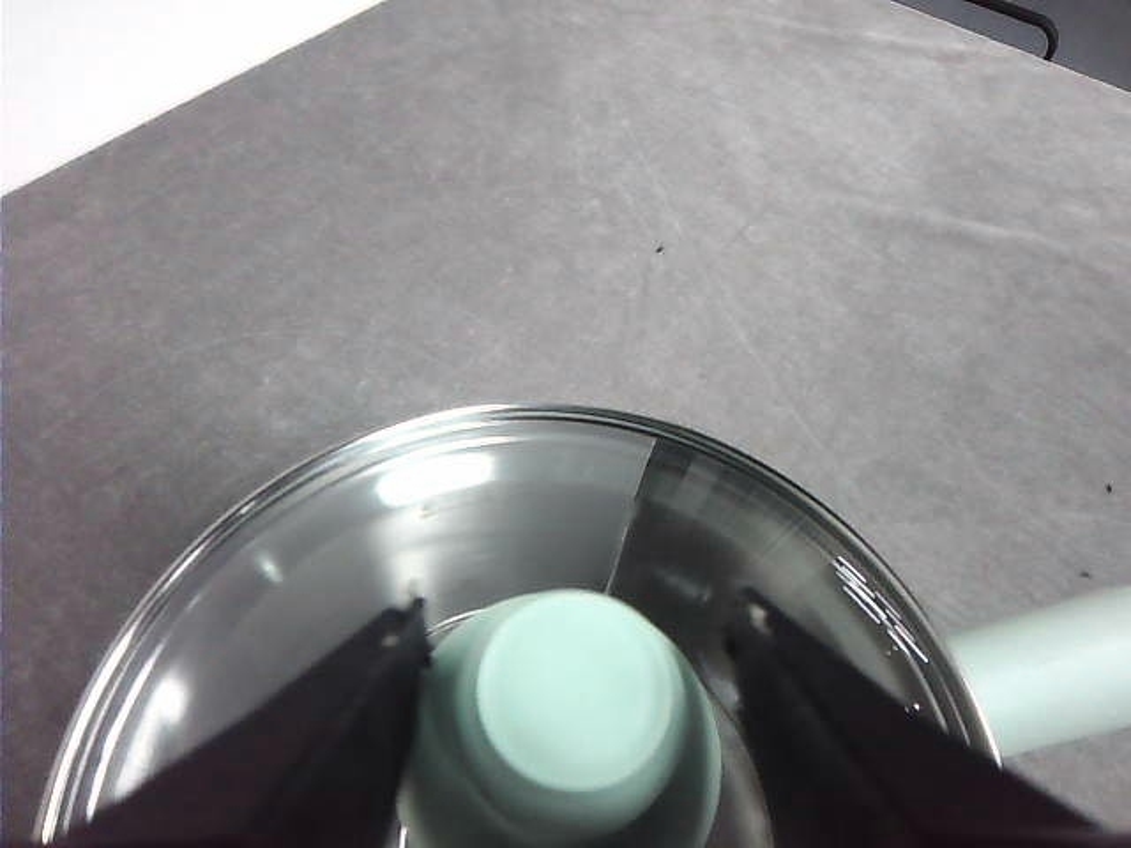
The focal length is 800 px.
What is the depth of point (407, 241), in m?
0.422
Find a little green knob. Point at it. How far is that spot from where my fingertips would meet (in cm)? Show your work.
Where the fingertips would meet: at (585, 617), depth ≈ 12.3 cm
Little green knob: at (575, 709), depth ≈ 10.5 cm
Forward = object depth − fingertip depth = 10.5 − 12.3 = -1.8 cm
Right of the fingertips ≈ -0.1 cm
Down from the fingertips ≈ 0.8 cm
Total distance = √(forward² + right² + down²) = √((-1.8)² + (-0.1)² + 0.8²) = 2.0 cm
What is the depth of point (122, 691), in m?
0.137
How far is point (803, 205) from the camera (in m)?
0.470
